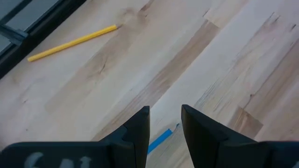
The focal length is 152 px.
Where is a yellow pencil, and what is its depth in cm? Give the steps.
Position in the image: (72, 43)
Endpoints: (27, 60), (116, 26)
Span in the image = sqrt((116 - 27)^2 + (60 - 26)^2) = 95 px
Actual span ≈ 16.2 cm
Depth = focal length * actual span / span in the image = 152 * 16.2 / 95 = 25.9 cm
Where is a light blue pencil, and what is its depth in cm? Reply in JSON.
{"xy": [159, 141], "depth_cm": 21.0}
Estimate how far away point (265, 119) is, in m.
0.209
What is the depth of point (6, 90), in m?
0.246
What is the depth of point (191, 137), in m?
0.085
